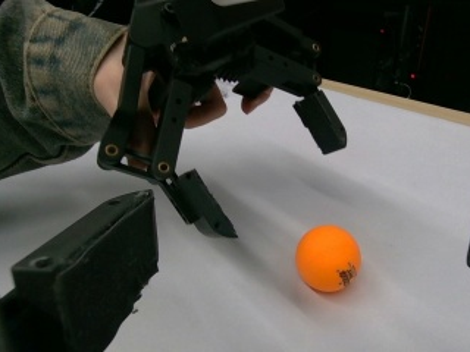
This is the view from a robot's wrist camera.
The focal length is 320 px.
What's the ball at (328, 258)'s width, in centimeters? The ball at (328, 258) is approximately 3.8 centimeters in width.
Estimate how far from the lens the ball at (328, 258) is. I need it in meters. The ball at (328, 258) has a depth from the camera of 0.182 meters.
